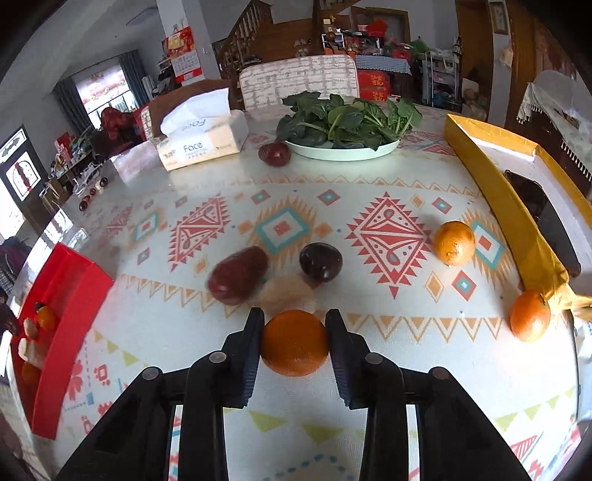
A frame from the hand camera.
**Question:** How much farther off is the spot at pixel <124, 192> than the spot at pixel <107, 285>? Give it in centimetres.
**Answer:** It's 16.2 cm farther away.

**Question:** Any idea how far the spot at pixel <182, 392> is from the spot at pixel <107, 285>? Give it in centimetres.
**Answer:** About 20.7 cm.

**Question:** The spot at pixel <296, 439> or the spot at pixel <217, 269>, which one's closer?
**Answer:** The closer one is the spot at pixel <296, 439>.

**Question:** depth of the spot at pixel <454, 241>
Give it in centimetres.
**Answer:** Around 12.6 cm.

**Question:** In three-dimensional space, how far apart are the spot at pixel <296, 439> and the spot at pixel <217, 269>? Give it in centimetres.
**Answer:** Close to 11.7 cm.

**Question:** I'd like to know the distance between the spot at pixel <454, 241> and the spot at pixel <124, 192>. Give it in centimetres.
**Answer:** Looks like 50.9 cm.

**Question:** Out of the spot at pixel <465, 240> and the spot at pixel <182, 392>, which is closer in?
**Answer:** It's the spot at pixel <182, 392>.

